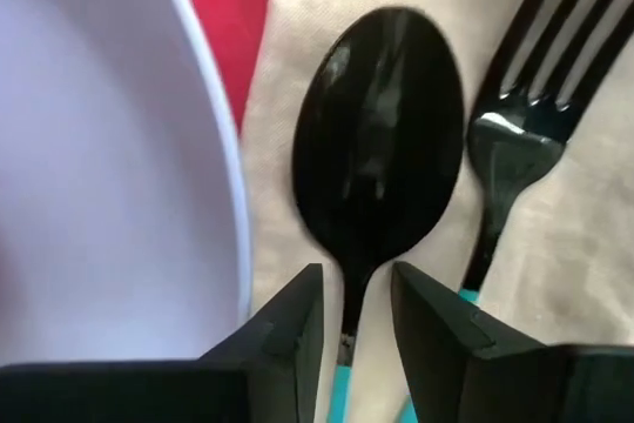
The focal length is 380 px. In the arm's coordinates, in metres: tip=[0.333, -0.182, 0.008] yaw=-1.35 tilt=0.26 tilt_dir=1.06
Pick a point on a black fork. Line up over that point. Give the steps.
Black fork: pixel (530, 107)
Going straight down, the gripper lands at: (353, 276)
Gap right in the picture ≈ 0.044 m
Gap up in the picture ≈ 0.047 m
Picture right, in the arm's axes = (cos(yaw), sin(yaw)) = (cos(-1.35), sin(-1.35)) = (0.219, -0.976)
Picture up, in the arm's axes = (-sin(yaw), cos(yaw)) = (0.976, 0.219)
Move = gap right × picture right + gap up × picture up = 0.044 × (0.219, -0.976) + 0.047 × (0.976, 0.219) = (0.056, -0.033) m
New position = tip + move = (0.333, -0.182) + (0.056, -0.033) = (0.389, -0.215) m
Distance to move = √(0.056² + (-0.033)²) = 0.065 m
Lined up to begin with (within 0.02 m)? 0.065 ≥ 0.02, so no
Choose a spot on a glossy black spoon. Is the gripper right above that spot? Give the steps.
Glossy black spoon: pixel (379, 141)
Going straight down, the gripper lands at: (353, 276)
Gap right in the picture ≈ 0.007 m
Gap up in the picture ≈ 0.038 m
Picture right, in the arm's axes = (cos(yaw), sin(yaw)) = (cos(-1.35), sin(-1.35)) = (0.219, -0.976)
Picture up, in the arm's axes = (-sin(yaw), cos(yaw)) = (0.976, 0.219)
Move = gap right × picture right + gap up × picture up = 0.007 × (0.219, -0.976) + 0.038 × (0.976, 0.219) = (0.039, 0.001) m
New position = tip + move = (0.333, -0.182) + (0.039, 0.001) = (0.372, -0.181) m
Distance to move = √(0.039² + 0.001²) = 0.039 m
Lined up (within 0.02 m)? 0.039 ≥ 0.02, so no
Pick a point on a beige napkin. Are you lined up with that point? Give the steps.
Beige napkin: pixel (594, 236)
Going straight down, the gripper lands at: (353, 276)
Gap right in the picture ≈ 0.064 m
Gap up in the picture ≈ 0.014 m
Picture right, in the arm's axes = (cos(yaw), sin(yaw)) = (cos(-1.35), sin(-1.35)) = (0.219, -0.976)
Picture up, in the arm's axes = (-sin(yaw), cos(yaw)) = (0.976, 0.219)
Move = gap right × picture right + gap up × picture up = 0.064 × (0.219, -0.976) + 0.014 × (0.976, 0.219) = (0.028, -0.059) m
New position = tip + move = (0.333, -0.182) + (0.028, -0.059) = (0.361, -0.241) m
Distance to move = √(0.028² + (-0.059)²) = 0.065 m
Lined up (within 0.02 m)? 0.065 ≥ 0.02, so no
